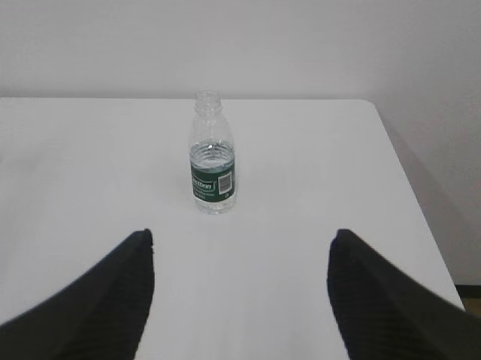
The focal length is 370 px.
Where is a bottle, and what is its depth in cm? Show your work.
Position in the image: (211, 142)
Edges: (189, 153), (233, 151)
Span in pixels = sqrt((233 - 189)^2 + (153 - 151)^2) = 44 px
Physical span: about 5.6 cm
Depth = focal length * physical span / span in pixels = 370 * 5.6 / 44 = 47.1 cm
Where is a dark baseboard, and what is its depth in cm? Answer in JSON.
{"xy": [468, 292], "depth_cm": 116.0}
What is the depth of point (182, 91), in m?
0.76
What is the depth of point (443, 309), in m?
0.07
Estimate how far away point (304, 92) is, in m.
0.75
